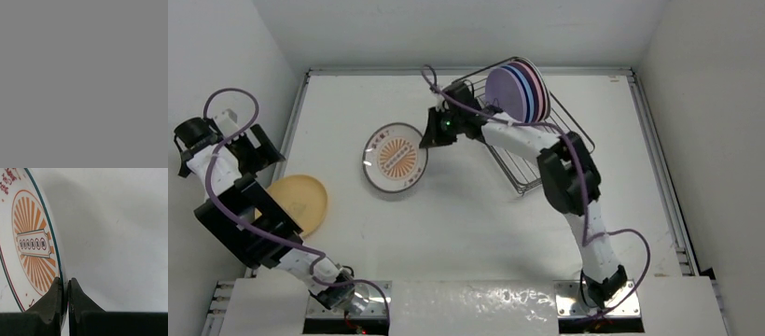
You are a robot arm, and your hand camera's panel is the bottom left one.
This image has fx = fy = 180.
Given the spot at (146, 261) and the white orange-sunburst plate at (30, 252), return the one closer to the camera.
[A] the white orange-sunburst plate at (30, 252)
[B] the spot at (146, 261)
[A] the white orange-sunburst plate at (30, 252)
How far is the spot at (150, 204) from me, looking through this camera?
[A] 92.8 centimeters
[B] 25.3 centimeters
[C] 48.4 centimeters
[B] 25.3 centimeters
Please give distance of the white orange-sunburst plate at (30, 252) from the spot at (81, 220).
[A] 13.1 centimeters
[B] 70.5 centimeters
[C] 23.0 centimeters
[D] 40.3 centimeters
[A] 13.1 centimeters
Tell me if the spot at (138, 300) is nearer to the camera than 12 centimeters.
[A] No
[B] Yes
[A] No
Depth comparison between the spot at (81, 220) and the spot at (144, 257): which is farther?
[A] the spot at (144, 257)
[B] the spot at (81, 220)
[B] the spot at (81, 220)
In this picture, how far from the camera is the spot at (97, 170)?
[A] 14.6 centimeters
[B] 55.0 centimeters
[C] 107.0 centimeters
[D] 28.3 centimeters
[D] 28.3 centimeters
